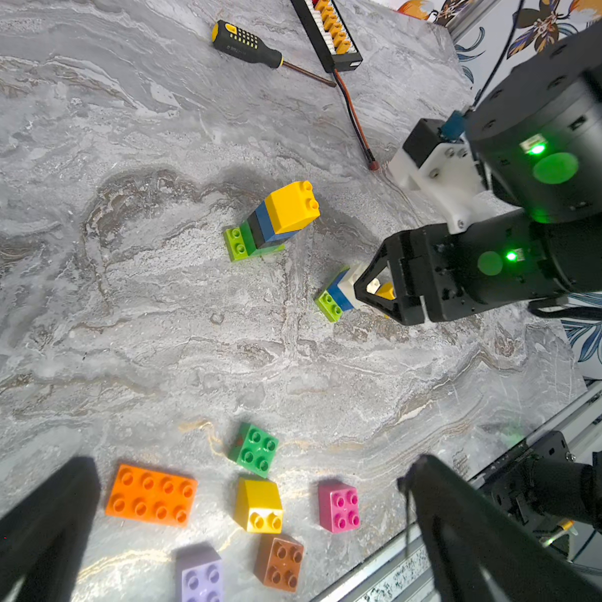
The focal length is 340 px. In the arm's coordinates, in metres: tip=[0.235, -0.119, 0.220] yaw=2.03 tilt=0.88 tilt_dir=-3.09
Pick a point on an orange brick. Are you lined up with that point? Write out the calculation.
Orange brick: pixel (152, 494)
Where the gripper would land if lowered vertically: (144, 429)
Offset right in the picture ≈ 0.008 m
Offset up in the picture ≈ -0.044 m
Picture right, in the arm's axes = (cos(yaw), sin(yaw)) = (cos(2.03), sin(2.03)) = (-0.443, 0.896)
Picture up, in the arm's axes = (-sin(yaw), cos(yaw)) = (-0.896, -0.443)
Move = offset right × picture right + offset up × picture up = 0.008 × (-0.443, 0.896) + (-0.044) × (-0.896, -0.443) = (0.036, 0.027) m
Goal = tip + move = (0.235, -0.119) + (0.036, 0.027) = (0.271, -0.092) m
Length of the move = √(0.036² + 0.027²) = 0.045 m
Lined up (within 0.02 m)? 0.045 ≥ 0.02, so no
